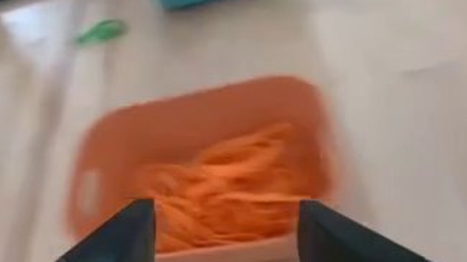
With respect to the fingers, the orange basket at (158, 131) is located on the left.
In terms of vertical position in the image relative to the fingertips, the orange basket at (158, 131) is further up.
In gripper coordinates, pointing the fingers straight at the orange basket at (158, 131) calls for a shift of 1.2 inches left and 2.0 inches down.
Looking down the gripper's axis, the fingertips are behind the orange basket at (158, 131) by 7.9 inches.
